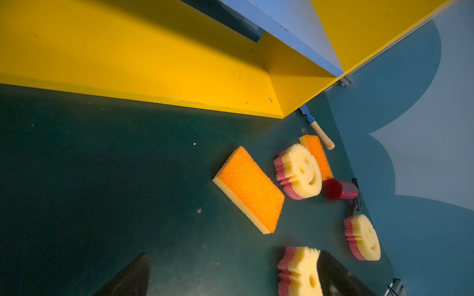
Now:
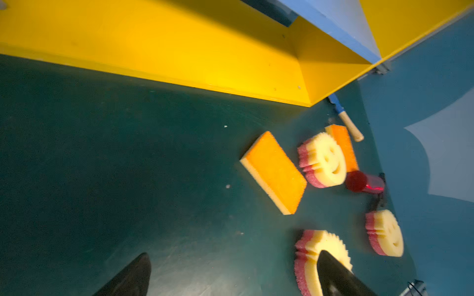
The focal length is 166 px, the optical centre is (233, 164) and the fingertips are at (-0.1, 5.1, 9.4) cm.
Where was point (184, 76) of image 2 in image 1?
[145, 91]
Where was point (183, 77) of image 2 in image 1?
[143, 93]
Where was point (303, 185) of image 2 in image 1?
[281, 200]
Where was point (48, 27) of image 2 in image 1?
out of view
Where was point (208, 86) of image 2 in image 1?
[173, 101]
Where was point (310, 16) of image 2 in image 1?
[273, 30]
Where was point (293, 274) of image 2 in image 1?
out of view
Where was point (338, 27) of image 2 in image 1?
[301, 41]
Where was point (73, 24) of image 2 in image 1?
out of view
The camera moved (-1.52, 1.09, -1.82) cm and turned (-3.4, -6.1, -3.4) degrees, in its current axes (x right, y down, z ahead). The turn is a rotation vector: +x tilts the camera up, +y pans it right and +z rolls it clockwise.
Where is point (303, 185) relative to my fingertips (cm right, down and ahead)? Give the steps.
In image 1: (281, 200)
Lens distortion: small
Without the rotation = (281, 200) rotated by (3.4, 6.1, 3.4) degrees = (298, 194)
Disparity in y = 194 - 185 = 9 px, too small to triangulate
Estimated depth ≈ 28.8 cm
Right of the camera ≈ 12.2 cm
Down from the camera ≈ 3.4 cm
From the fingertips = (right, down, depth) - fingertips = (12.2, 3.4, 28.8) - (-0.1, 5.1, 9.4) = (12.3, -1.7, 19.4) cm
Between the fingers? no
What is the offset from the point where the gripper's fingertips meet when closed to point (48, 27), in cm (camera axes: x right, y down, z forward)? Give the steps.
In image 1: out of view, so can't triangulate
Estimated depth ≈ 15.7 cm
Right of the camera ≈ -17.3 cm
Down from the camera ≈ -12.2 cm
From the fingertips = (right, down, depth) - fingertips = (-17.3, -12.2, 15.7) - (-0.1, 5.1, 9.4) = (-17.2, -17.3, 6.3) cm
Between the fingers? no
